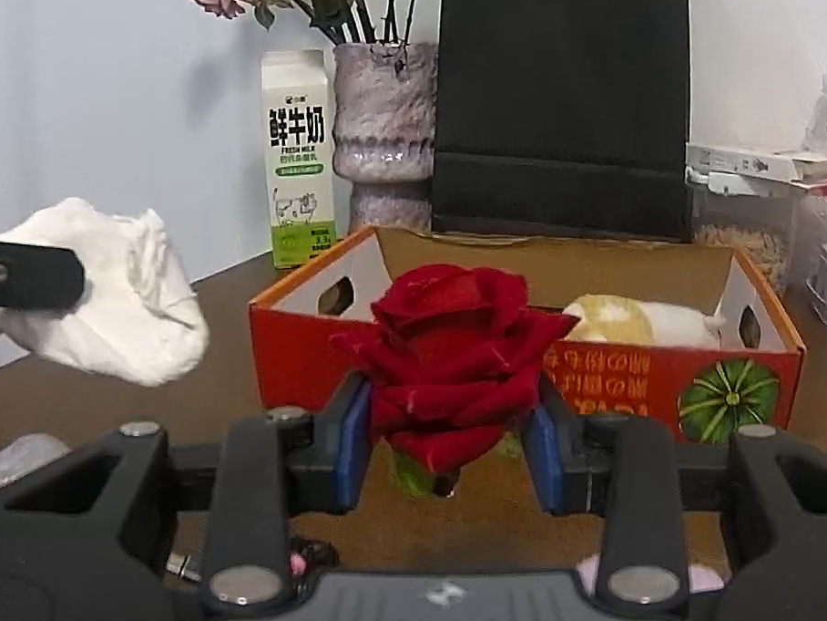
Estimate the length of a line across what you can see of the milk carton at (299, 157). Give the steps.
Physical size ≈ 7.1 cm
Endpoints: (266, 160), (331, 156)
Apparent size = √((331 − 266)² + (160 − 156)²) = 65 px
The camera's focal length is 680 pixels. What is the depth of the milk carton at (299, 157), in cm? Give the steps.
Distance from the camera = focal length × physical size / apparent size = 680 × 7.1 / 65 = 74.3 cm
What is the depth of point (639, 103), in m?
0.599
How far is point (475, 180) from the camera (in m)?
0.682
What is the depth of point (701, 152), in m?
0.601
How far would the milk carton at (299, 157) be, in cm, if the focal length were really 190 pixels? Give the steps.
Distance from the camera = focal length × physical size / apparent size = 190 × 7.1 / 65 = 20.8 cm
